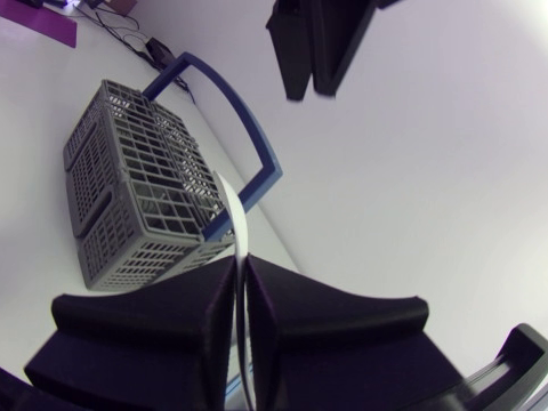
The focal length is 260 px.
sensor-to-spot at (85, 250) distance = 203 millimeters
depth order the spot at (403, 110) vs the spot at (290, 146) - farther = the spot at (290, 146)
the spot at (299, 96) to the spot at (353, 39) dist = 71 millimeters
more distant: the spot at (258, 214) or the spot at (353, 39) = the spot at (258, 214)
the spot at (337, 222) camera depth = 706 millimeters
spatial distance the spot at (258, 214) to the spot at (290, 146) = 229 millimeters
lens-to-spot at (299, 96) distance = 181 millimeters
